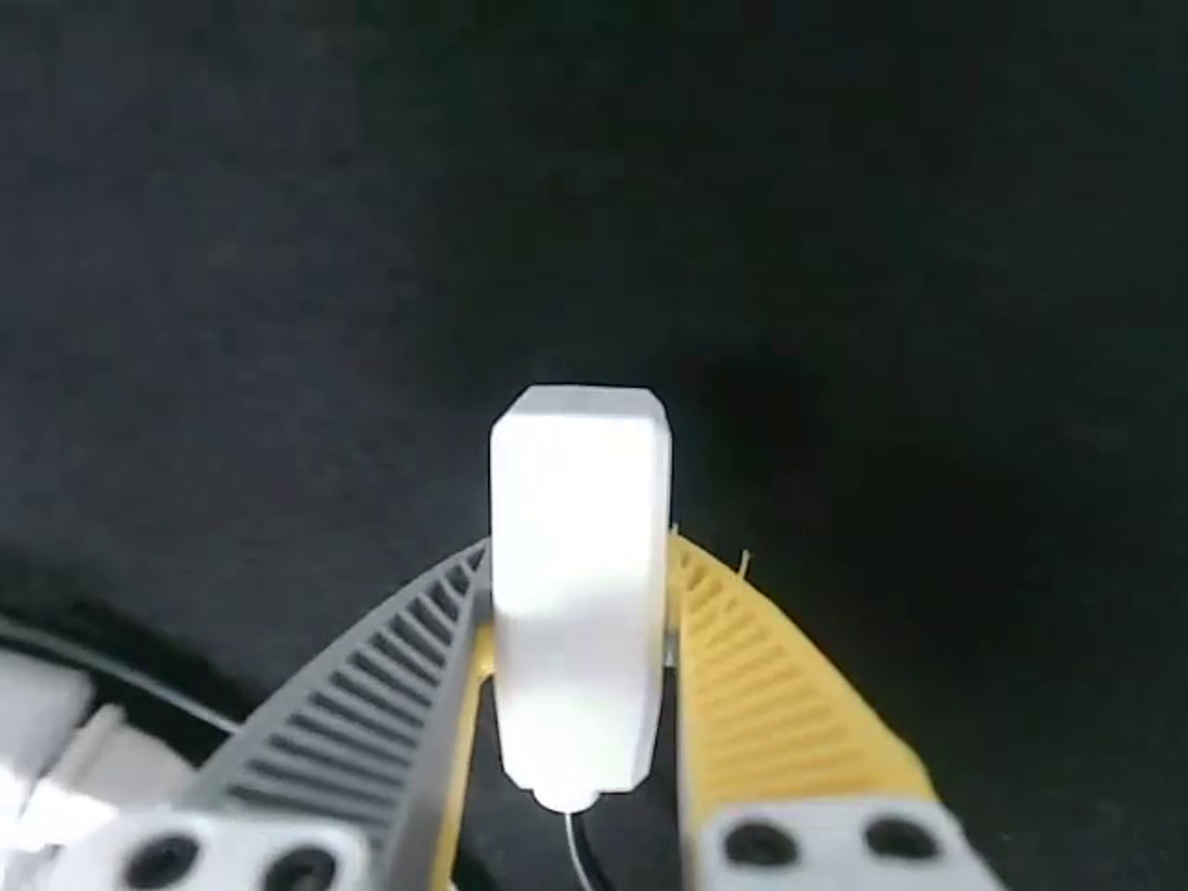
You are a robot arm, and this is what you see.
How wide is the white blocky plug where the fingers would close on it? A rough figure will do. 2 cm
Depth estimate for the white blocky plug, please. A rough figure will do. 10 cm
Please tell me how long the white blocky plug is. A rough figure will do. 6 cm
